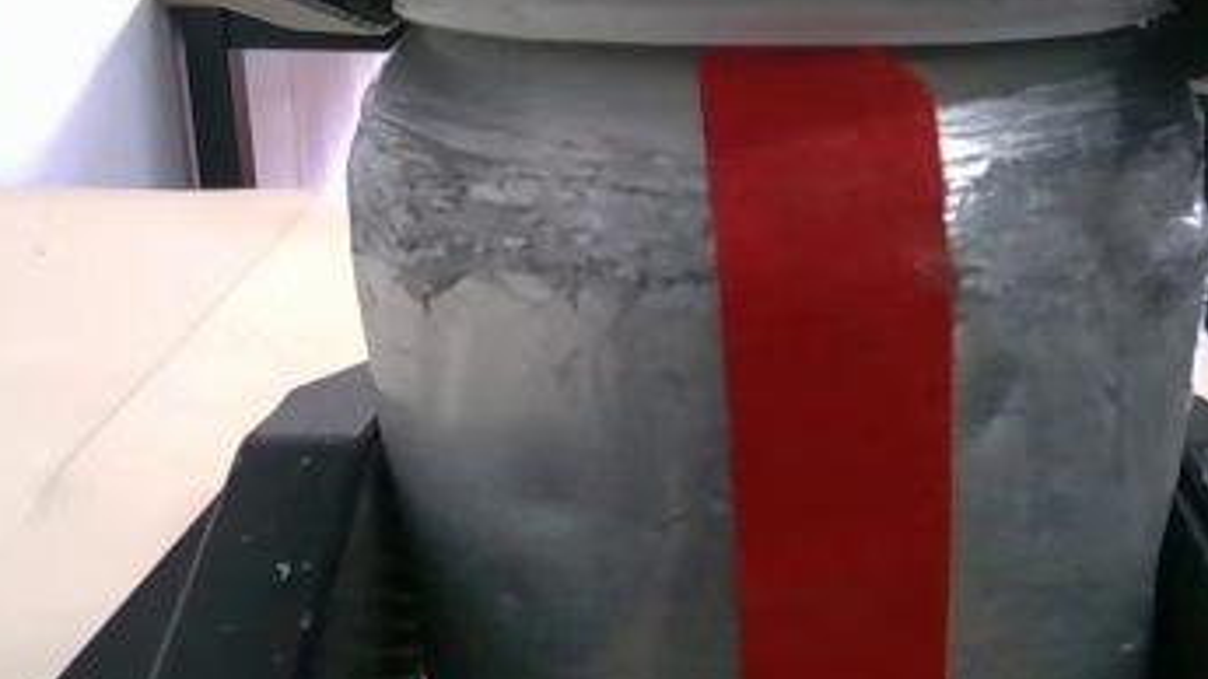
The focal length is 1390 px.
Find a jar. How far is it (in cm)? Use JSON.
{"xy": [775, 621], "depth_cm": 6.4}
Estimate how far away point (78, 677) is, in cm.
6.5
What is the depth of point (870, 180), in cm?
6.0
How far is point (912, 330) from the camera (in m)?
0.061
